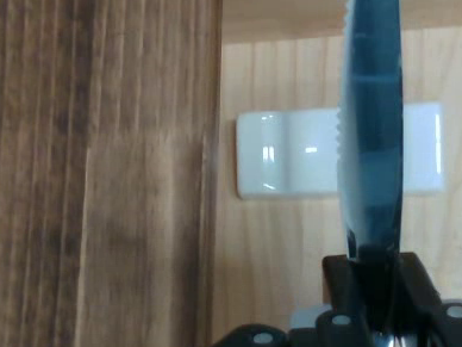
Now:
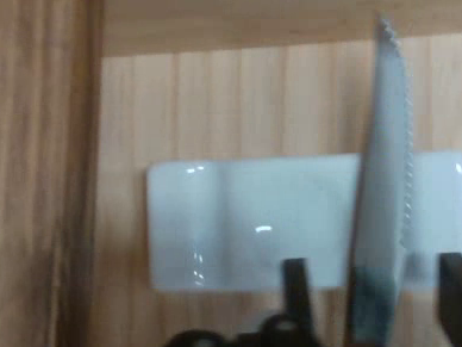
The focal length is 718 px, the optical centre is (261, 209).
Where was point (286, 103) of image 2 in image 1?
[327, 75]
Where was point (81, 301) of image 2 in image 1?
[214, 171]
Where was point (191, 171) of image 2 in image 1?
[264, 118]
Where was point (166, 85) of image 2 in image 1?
[246, 64]
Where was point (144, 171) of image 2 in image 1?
[234, 119]
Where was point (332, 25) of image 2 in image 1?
hidden
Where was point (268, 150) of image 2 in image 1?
[314, 107]
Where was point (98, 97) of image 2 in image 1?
[220, 63]
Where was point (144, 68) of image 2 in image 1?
[232, 53]
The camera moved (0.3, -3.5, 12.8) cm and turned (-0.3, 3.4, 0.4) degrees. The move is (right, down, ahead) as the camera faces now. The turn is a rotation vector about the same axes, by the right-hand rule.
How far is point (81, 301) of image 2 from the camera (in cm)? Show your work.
Match in image 1: (214, 171)
Lens distortion: small
Corrected for the turn = (214, 171) rotated by (0.3, -3.4, -0.4) degrees = (171, 167)
Parallax in y = 167 − 301 = -134 px
Pixels from centre = 167 − 209 = -42 px
Depth = (focal length × move down − pixels from centre × move ahead) ÷ parallax = (718 × (-3.5) − (-42) × 12.8) ÷ (-134) = (-2513 − (-537.6)) ÷ (-134) = -1975.4 ÷ (-134) = 14.7 cm
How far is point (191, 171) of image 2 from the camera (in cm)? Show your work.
Match in image 1: (264, 118)
Lens distortion: small
Corrected for the turn = (264, 118) rotated by (0.3, -3.4, -0.4) degrees = (221, 114)
Parallax in y = 114 − 171 = -57 px
Pixels from centre = 114 − 209 = -95 px
Depth = (focal length × move down − pixels from centre × move ahead) ÷ parallax = (718 × (-3.5) − (-95) × 12.8) ÷ (-57) = (-2513 − (-1216)) ÷ (-57) = -1297 ÷ (-57) = 22.8 cm
